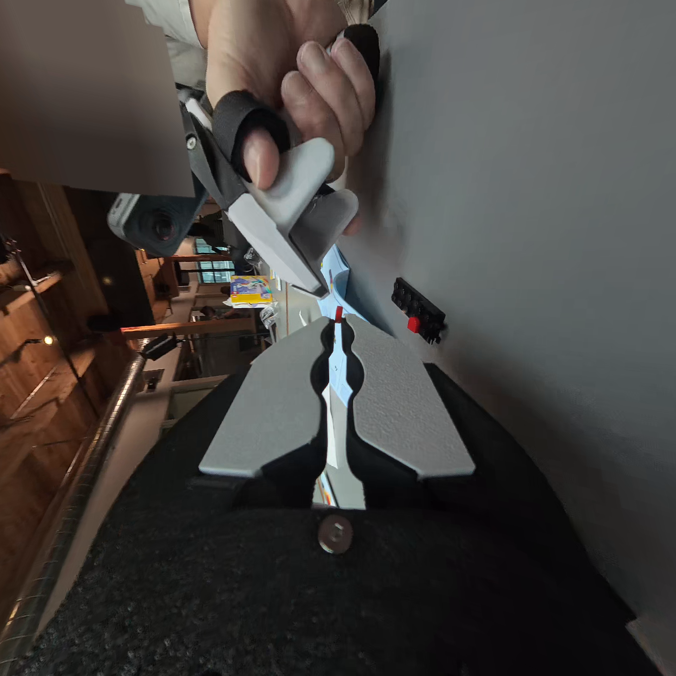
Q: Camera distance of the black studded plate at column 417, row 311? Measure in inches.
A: Roughly 6.1 inches.
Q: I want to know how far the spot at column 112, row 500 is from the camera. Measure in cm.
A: Depth: 374.1 centimeters.
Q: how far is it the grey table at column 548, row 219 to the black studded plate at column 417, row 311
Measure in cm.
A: I'd say 7.2 centimeters.
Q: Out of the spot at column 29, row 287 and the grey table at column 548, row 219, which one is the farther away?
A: Looks like the spot at column 29, row 287.
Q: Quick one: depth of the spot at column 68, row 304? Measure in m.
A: Depth: 4.382 meters.
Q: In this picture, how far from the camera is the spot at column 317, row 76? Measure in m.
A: Close to 0.150 meters.
